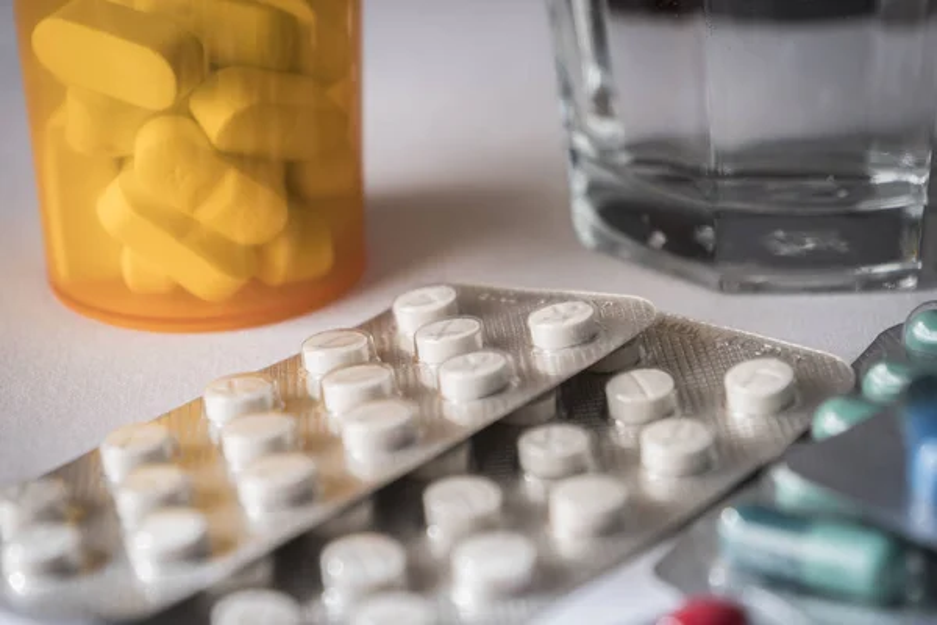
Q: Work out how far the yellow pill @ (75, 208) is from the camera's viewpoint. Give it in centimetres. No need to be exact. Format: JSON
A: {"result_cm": 26}
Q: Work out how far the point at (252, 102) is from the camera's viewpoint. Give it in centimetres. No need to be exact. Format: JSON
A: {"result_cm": 25}
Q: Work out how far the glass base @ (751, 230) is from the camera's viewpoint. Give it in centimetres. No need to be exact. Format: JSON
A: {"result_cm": 26}
